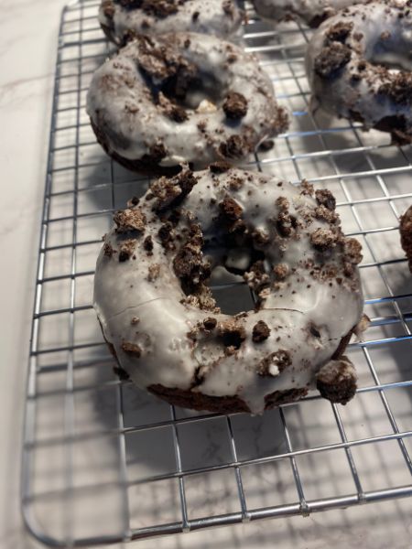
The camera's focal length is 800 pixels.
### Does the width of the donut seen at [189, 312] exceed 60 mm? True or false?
True.

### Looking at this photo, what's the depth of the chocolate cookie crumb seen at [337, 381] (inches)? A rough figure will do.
Roughly 9 in.

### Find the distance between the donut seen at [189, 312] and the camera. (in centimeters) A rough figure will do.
Roughly 25 cm.

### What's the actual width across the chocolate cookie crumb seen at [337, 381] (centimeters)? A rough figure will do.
Roughly 1 cm.

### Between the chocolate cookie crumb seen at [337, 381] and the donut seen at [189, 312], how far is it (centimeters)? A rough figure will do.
Roughly 5 cm.

